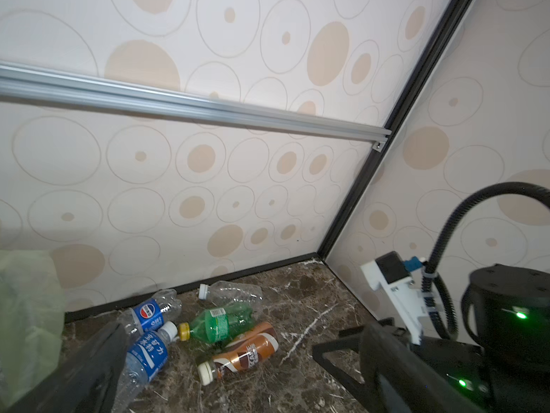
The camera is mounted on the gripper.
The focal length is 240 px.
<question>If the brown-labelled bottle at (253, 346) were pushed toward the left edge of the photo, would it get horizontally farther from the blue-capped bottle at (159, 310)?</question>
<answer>No.</answer>
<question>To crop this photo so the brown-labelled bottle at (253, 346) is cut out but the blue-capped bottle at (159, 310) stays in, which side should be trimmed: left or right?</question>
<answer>Right.</answer>
